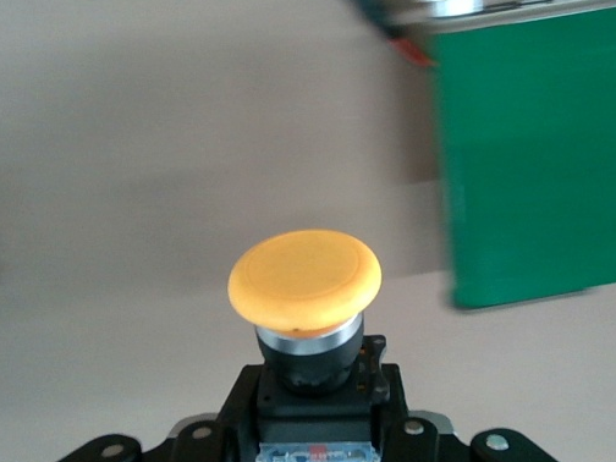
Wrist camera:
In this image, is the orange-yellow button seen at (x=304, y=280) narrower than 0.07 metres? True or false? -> true
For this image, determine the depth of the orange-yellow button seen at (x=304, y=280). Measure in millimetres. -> 115
